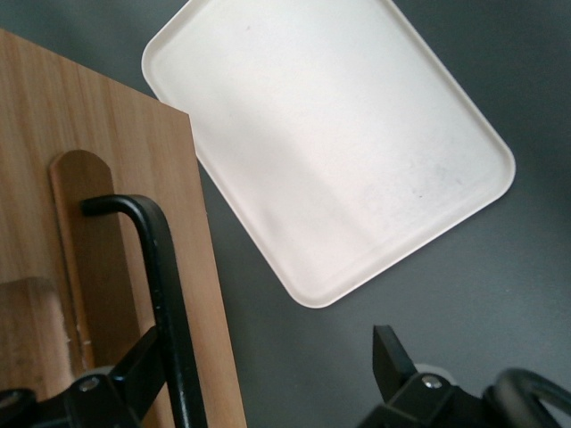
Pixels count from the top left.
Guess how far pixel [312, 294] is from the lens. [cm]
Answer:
approximately 39.8 cm
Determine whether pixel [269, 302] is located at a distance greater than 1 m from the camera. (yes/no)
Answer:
no
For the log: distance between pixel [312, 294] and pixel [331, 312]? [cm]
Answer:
approximately 3.0 cm
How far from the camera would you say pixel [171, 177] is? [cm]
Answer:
approximately 22.9 cm
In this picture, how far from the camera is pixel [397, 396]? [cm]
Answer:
approximately 8.9 cm
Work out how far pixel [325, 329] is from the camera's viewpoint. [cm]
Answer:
approximately 40.0 cm
